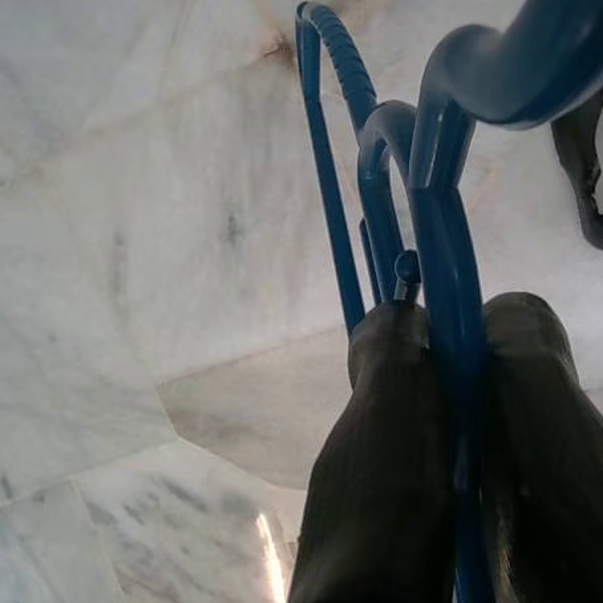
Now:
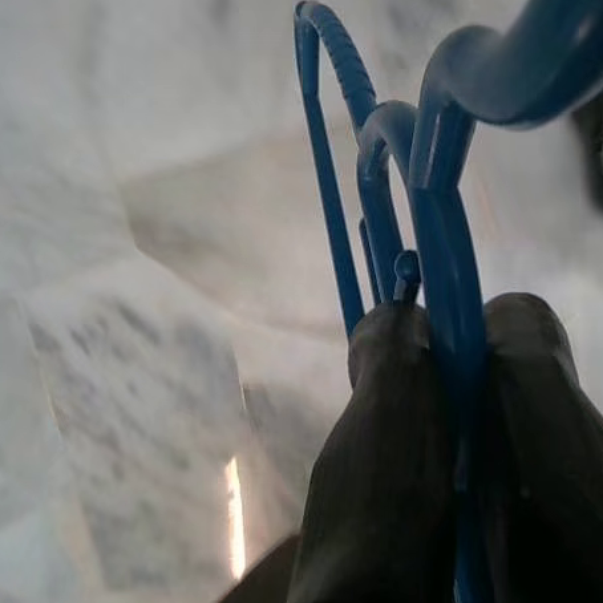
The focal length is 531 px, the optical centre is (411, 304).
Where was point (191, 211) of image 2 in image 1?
[225, 402]
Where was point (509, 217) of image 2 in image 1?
hidden
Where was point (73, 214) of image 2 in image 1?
[116, 410]
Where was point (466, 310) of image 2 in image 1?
on the gripper
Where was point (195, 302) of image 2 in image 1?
[237, 476]
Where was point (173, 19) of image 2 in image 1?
[190, 242]
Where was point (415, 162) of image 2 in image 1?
on the gripper
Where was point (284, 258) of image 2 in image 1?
[315, 437]
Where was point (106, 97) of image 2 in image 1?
[136, 310]
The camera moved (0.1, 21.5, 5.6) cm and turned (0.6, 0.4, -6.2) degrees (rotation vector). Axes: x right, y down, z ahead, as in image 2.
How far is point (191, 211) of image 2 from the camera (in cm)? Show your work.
Same point in image 1: (225, 402)
Lens distortion: small
Corrected for the turn = (225, 402) rotated by (-0.6, -0.4, 6.2) degrees = (211, 387)
Parallax in y = 387 − 211 = 176 px
Pixels from centre = 387 − 304 = 83 px
Depth = (focal length × move down − pixels from centre × move ahead) / parallax = (531 × 21.5 − 83 × 5.6) / 176 = (11416.5 − 464.8) / 176 = 10951.7 / 176 = 62.2 cm
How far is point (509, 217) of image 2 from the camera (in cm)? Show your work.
Same point in image 1: hidden, so can't triangulate
Depth ≈ 56.8 cm
